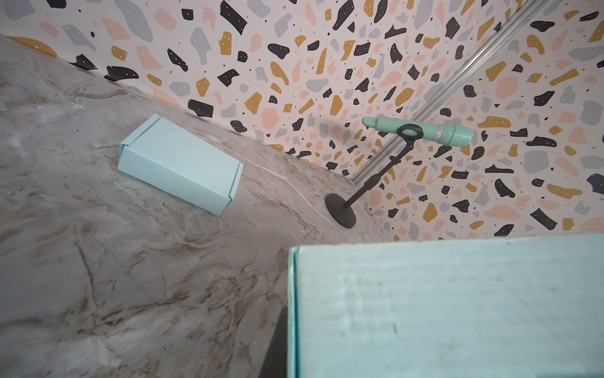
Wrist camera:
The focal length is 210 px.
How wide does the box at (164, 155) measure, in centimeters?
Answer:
Somewhere near 10.3 centimeters.
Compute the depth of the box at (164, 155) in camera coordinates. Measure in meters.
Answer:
It's about 0.304 meters away.
